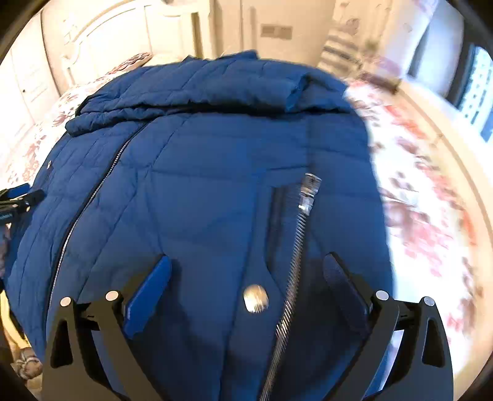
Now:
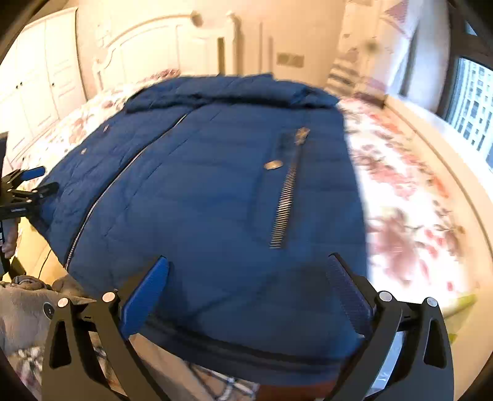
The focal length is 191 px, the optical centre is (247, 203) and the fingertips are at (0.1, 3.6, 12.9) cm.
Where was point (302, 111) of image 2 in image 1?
[305, 121]
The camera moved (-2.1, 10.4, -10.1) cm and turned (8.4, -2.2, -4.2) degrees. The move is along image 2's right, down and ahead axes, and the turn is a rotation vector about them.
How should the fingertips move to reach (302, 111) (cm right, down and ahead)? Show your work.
Match in image 1: (305, 121)
Lens distortion: too large to triangulate
Depth ~ 29.0 cm
Right of the camera ~ 9.4 cm
Down from the camera ~ -15.9 cm
From the fingertips = (right, down, depth) - fingertips = (9.4, -15.9, 29.0) - (0.1, 3.6, 12.9) = (9.3, -19.5, 16.1) cm
Between the fingers? no
